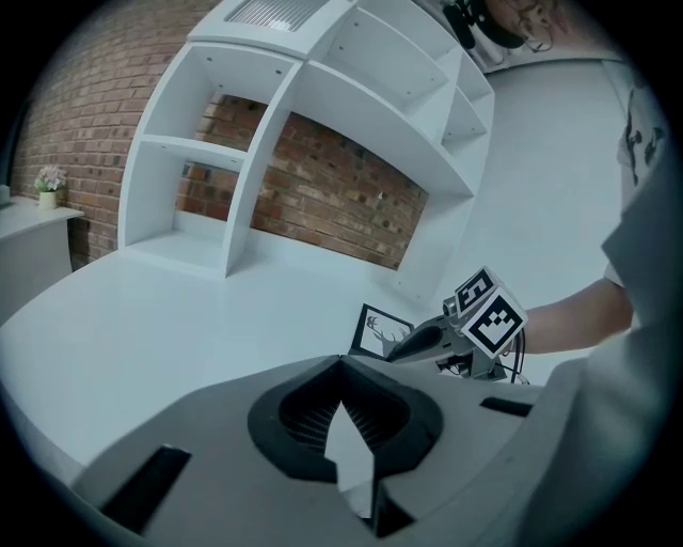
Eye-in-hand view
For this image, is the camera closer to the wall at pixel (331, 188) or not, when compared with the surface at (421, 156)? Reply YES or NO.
NO
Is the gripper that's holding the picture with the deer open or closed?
It looks closed on the edge of the frame.
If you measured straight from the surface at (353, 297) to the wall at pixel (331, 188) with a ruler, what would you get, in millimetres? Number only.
449
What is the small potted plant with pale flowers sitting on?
a white cabinet or table
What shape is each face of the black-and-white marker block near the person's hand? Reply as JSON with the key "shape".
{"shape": "square"}
